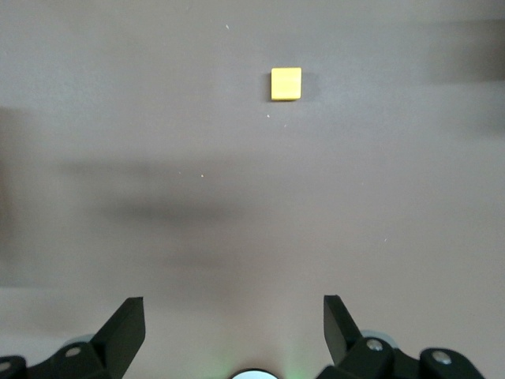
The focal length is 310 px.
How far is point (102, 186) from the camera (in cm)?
62.2
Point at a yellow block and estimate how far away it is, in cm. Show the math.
Pixel: (286, 78)
Edges: (286, 68), (286, 99)
Span in pixels = 99 − 68 = 31 px
True span ≈ 5.1 cm
Distance = focal length × true span ÷ span in pixels = 310 × 5.1 ÷ 31 = 51.0 cm
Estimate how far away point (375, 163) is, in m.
0.588
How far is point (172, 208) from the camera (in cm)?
62.6
